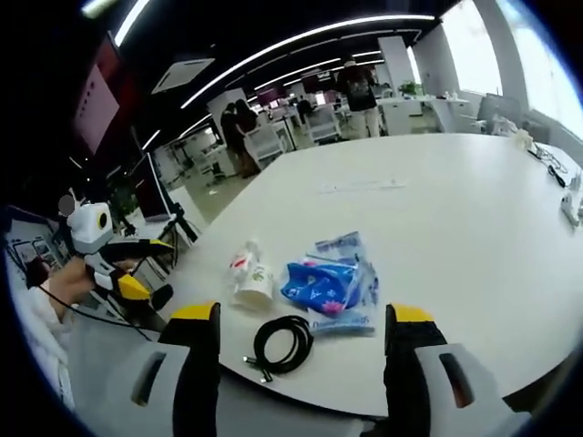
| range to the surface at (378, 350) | 8.9 inches |
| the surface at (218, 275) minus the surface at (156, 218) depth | -4.7 inches |
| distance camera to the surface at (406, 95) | 96.1 inches |
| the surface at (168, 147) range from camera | 177.6 inches |
